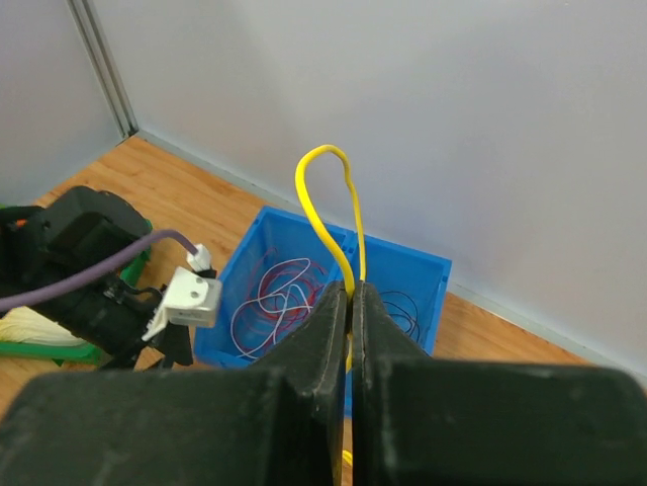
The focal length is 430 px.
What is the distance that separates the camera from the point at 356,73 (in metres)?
0.586

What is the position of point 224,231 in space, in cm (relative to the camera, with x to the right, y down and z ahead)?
(-17.9, -2.1, 80.6)

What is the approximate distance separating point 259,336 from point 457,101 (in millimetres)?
437

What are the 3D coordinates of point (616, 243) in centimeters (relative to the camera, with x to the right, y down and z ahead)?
(37.9, 0.1, 53.6)

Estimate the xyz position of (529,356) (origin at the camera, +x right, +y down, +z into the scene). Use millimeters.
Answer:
(327, 181, 669)

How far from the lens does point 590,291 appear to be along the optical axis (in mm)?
608

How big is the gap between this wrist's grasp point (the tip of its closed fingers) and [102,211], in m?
0.284

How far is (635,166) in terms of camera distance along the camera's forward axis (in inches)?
18.24

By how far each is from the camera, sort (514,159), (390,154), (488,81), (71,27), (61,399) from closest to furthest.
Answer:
(61,399) → (488,81) → (514,159) → (390,154) → (71,27)

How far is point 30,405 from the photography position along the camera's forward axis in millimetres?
34

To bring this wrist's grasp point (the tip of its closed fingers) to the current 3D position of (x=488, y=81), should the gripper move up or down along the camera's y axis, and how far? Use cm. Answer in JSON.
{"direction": "up", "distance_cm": 20.5}

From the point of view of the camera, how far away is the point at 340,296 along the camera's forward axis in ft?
0.412

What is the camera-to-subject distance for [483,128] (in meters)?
0.535

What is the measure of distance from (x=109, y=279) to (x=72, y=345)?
0.868 ft

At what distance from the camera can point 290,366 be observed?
3.10 inches

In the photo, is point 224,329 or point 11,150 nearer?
point 224,329

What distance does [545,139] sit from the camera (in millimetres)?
500

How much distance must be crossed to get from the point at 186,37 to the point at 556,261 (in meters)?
0.679

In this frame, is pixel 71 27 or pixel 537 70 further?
pixel 71 27

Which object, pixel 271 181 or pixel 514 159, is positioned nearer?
pixel 514 159

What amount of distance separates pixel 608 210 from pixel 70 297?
0.592 metres

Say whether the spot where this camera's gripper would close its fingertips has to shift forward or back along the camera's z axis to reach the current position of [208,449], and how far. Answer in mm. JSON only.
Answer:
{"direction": "back", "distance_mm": 118}

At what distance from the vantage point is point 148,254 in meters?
0.760

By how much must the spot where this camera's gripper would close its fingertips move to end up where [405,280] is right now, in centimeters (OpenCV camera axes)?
(12.9, 4.3, 53.7)

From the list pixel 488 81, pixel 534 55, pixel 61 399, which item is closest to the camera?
pixel 61 399

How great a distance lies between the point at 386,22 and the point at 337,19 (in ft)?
0.231

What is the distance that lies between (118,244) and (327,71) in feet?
1.255
